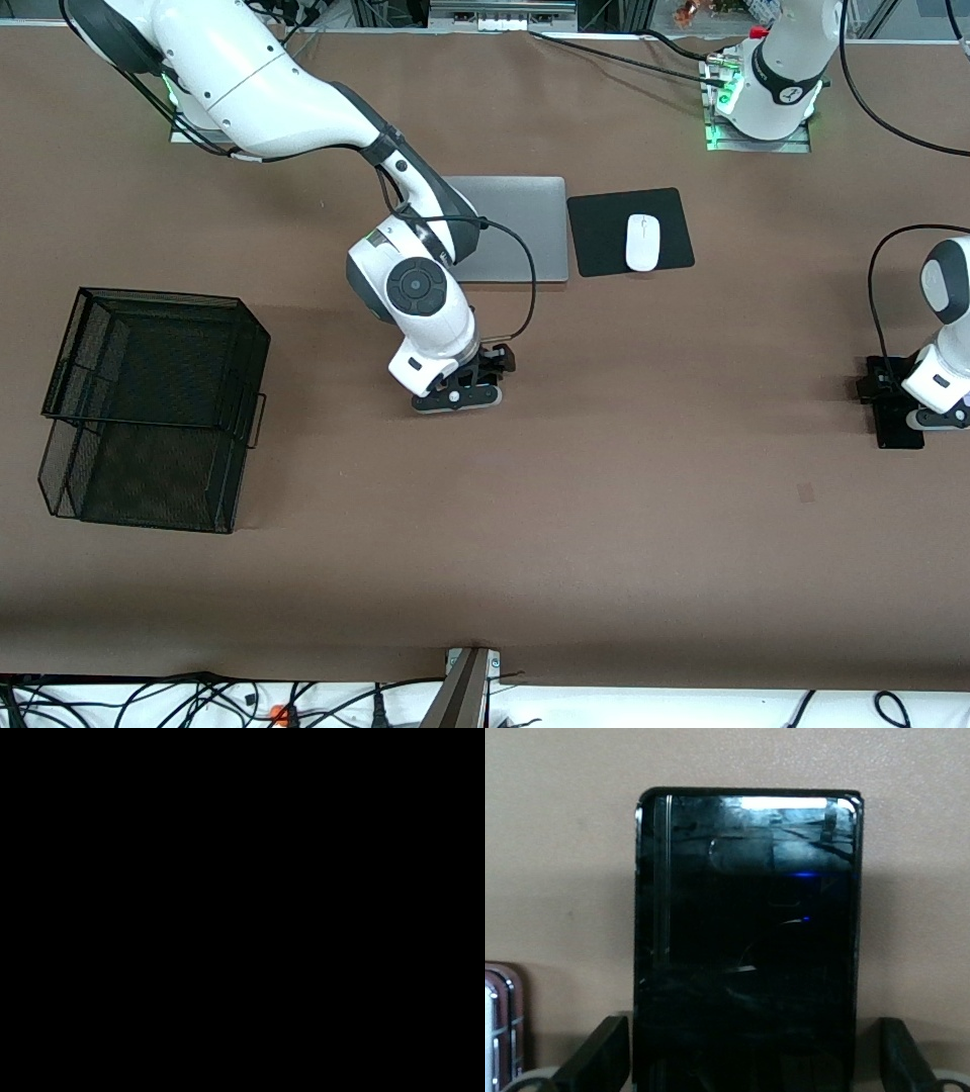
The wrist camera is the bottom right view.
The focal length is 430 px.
Could you estimate how far the long black phone at column 749, row 961 is from the fingertips of the gripper? -> roughly 51 mm
